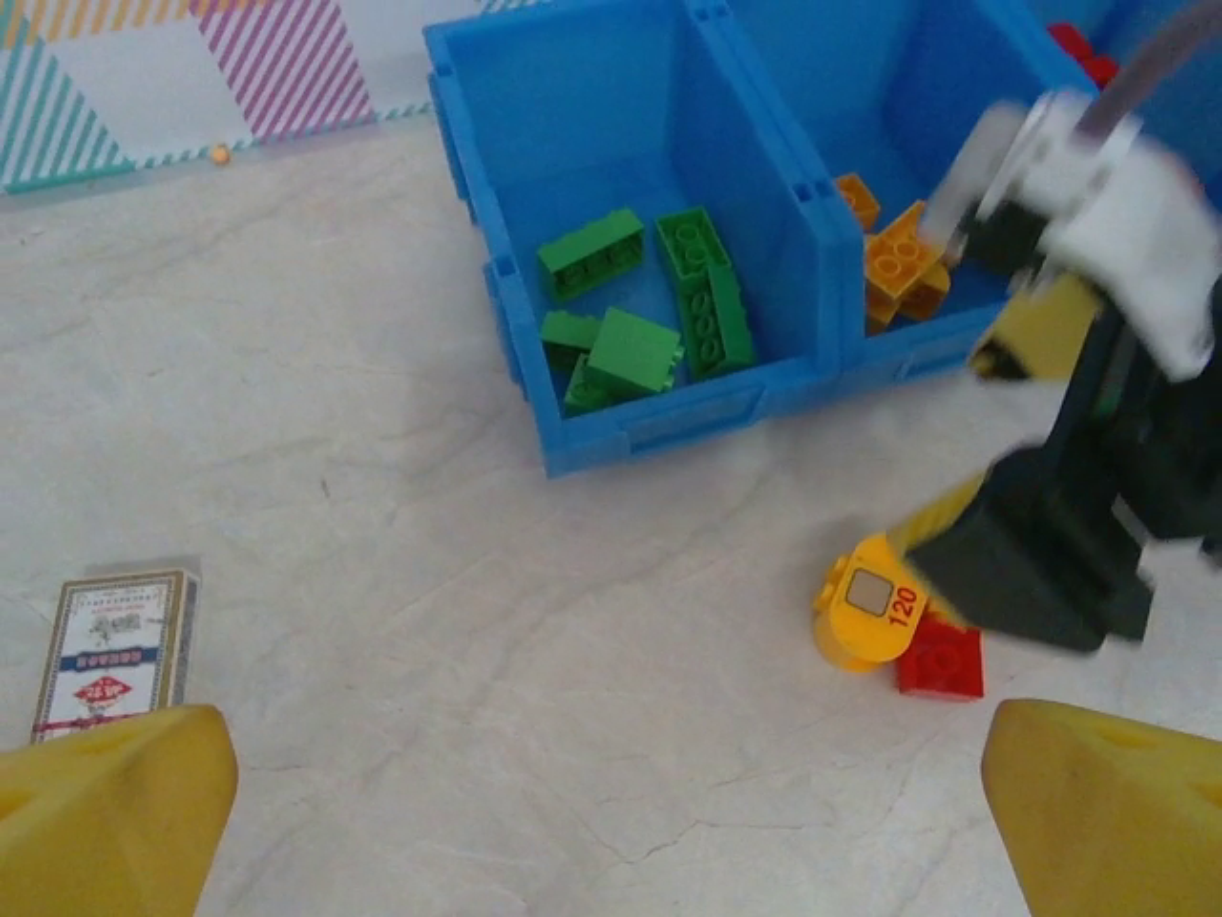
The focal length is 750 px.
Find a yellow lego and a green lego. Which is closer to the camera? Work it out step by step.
Yellow lego: pixel (871, 602), depth ≈ 34.4 cm
Green lego: pixel (604, 249), depth ≈ 43.6 cm
Comparison: 34.4 < 43.6
Answer: yellow lego
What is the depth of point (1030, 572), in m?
0.199
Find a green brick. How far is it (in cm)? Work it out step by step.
Location: (566, 333)
Opposite edges: (561, 369), (573, 313)
Size in the image = √((573 − 561)² + (369 − 313)²) = 57 px
True size ≈ 3.1 cm
Distance = focal length × true size ÷ size in the image = 750 × 3.1 ÷ 57 = 40.8 cm
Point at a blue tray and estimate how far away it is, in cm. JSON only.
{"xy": [587, 109], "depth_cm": 44.6}
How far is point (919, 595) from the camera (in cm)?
34.5
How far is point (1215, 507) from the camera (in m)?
0.183
